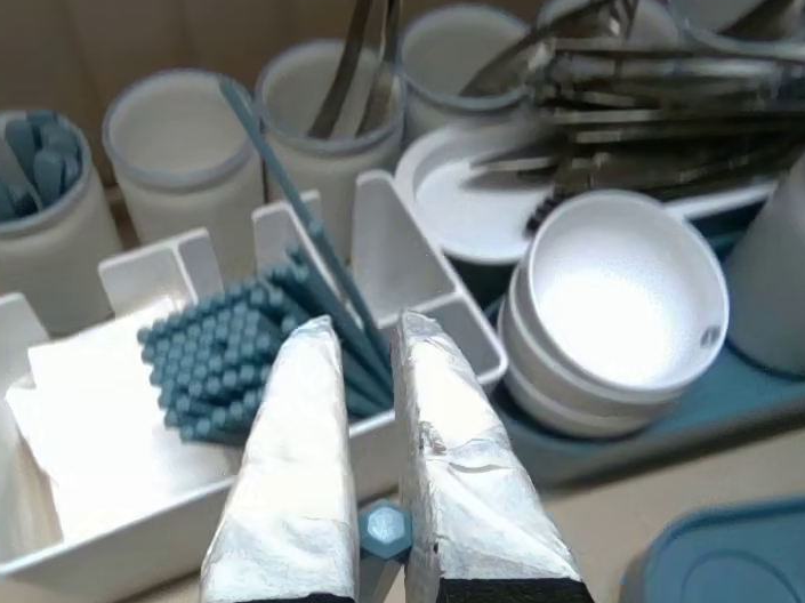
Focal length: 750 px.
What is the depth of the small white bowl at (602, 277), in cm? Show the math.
Physical size ≈ 11.2 cm
Edge pixels: (538, 230), (714, 359)
Apparent size = √((714 - 538)² + (359 - 230)²) = 218 px
Distance = focal length × physical size / apparent size = 750 × 11.2 / 218 = 38.5 cm
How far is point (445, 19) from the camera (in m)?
0.541
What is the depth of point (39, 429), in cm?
45.5
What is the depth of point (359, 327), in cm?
37.3
